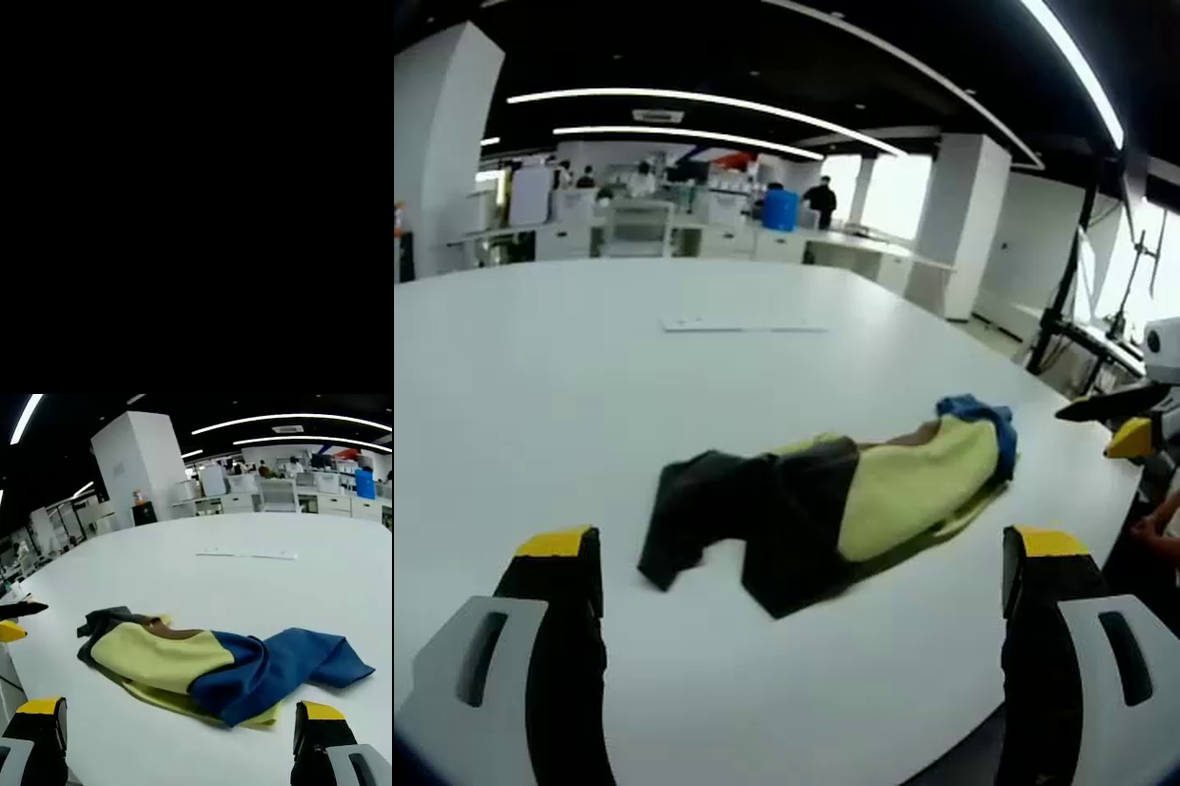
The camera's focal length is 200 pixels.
What is the depth value of point (152, 439) (inches)? Tell me briefly.
Approximately 99 inches.

What is the depth value of the crumpled garment @ (212, 664) (inches)? Tell me briefly.
Approximately 7 inches.

What is the depth value of point (324, 513) (inches)? Tell me briefly.
Approximately 69 inches.

What is the depth value of point (170, 539) (inches)? Tell me briefly.
Approximately 33 inches.

What is the depth value of point (138, 531) (inches)? Tell me briefly.
Approximately 49 inches.

What is the depth value of point (236, 715) (inches)? Tell me briefly.
Approximately 7 inches.

Any idea how far point (138, 531) is from the crumpled garment @ (212, 664) (inches)? Answer in a sentence.
I'd say 48 inches.

